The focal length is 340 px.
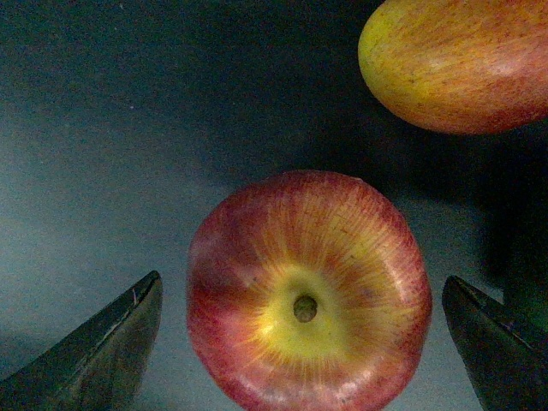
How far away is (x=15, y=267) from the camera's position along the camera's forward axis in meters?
0.17

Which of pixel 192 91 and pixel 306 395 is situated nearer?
pixel 306 395

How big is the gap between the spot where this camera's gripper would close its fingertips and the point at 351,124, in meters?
0.08

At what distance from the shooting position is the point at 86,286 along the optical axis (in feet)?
0.56

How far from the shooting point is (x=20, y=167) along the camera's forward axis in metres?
0.16

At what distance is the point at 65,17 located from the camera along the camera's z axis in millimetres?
151

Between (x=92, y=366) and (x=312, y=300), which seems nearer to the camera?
(x=92, y=366)

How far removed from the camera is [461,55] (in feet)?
0.31

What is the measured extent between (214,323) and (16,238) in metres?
0.14

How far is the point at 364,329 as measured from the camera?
0.277 feet

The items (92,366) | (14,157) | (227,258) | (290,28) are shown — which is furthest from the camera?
(14,157)

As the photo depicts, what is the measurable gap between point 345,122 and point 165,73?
0.08m

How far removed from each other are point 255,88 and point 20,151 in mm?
118

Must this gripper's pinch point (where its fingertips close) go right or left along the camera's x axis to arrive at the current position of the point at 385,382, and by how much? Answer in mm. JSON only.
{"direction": "right", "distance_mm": 20}

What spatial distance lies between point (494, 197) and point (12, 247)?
22.8 centimetres

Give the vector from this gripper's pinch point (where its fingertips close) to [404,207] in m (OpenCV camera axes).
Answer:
(0.049, -0.023, 0.048)

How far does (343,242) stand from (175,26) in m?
0.12

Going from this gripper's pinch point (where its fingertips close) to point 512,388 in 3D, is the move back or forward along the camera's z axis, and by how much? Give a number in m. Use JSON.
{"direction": "back", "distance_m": 0.025}

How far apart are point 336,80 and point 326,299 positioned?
3.81 inches

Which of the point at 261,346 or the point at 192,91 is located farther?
the point at 192,91

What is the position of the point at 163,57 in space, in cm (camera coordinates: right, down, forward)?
(-4.8, -6.6, 14.8)

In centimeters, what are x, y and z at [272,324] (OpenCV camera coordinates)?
(0.0, 3.0, 8.8)

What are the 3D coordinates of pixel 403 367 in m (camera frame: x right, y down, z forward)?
(0.033, 0.040, 0.086)

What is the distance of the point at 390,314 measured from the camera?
0.08 metres

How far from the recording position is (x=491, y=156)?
0.465ft

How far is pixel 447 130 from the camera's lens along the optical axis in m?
0.12

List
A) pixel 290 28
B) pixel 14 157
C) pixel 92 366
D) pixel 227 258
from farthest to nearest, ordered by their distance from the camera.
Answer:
pixel 14 157
pixel 290 28
pixel 227 258
pixel 92 366
